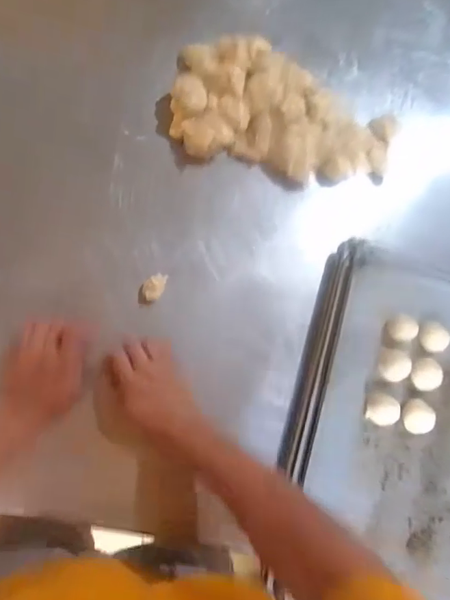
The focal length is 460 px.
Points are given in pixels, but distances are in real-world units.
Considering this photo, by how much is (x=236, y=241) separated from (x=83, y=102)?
0.983 feet

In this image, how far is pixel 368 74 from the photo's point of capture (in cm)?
74.8

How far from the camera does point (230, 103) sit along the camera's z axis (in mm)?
634

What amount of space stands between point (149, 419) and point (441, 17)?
77.9 centimetres

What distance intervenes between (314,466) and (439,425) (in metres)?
0.175

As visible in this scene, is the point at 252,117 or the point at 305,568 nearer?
the point at 305,568

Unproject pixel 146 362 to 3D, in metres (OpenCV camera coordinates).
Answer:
(-0.097, 0.075, 0.541)

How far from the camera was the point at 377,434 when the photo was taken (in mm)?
605

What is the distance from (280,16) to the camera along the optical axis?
736mm

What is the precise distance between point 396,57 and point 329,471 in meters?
0.626

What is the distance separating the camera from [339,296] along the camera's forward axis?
64.1 cm

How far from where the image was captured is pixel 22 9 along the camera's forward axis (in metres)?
0.649

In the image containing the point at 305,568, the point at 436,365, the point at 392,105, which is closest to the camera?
the point at 305,568

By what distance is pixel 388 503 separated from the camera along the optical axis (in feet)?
1.973

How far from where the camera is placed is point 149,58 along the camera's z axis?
2.152ft

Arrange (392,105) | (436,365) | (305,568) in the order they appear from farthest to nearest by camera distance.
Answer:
(392,105) → (436,365) → (305,568)

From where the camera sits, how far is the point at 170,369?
53.9cm

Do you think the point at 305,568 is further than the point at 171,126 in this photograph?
No

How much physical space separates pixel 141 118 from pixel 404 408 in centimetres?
53.0

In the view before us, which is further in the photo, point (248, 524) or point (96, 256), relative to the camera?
point (96, 256)

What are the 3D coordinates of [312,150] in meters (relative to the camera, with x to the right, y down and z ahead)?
(0.117, -0.211, 0.685)

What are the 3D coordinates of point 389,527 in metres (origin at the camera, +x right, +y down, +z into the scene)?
(0.197, 0.281, 0.595)

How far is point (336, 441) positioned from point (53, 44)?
26.30 inches
